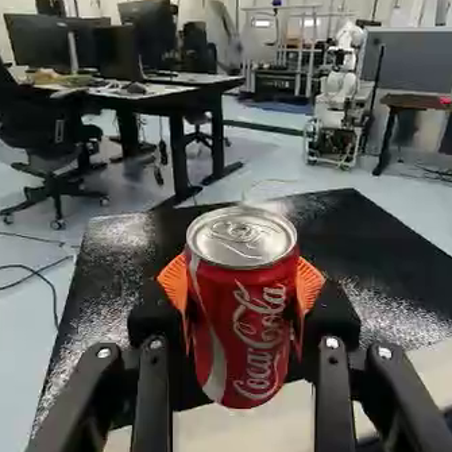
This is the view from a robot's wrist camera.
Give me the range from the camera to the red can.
The depth is 154 mm.
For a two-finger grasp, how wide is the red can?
Around 44 mm across.
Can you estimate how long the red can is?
around 114 mm
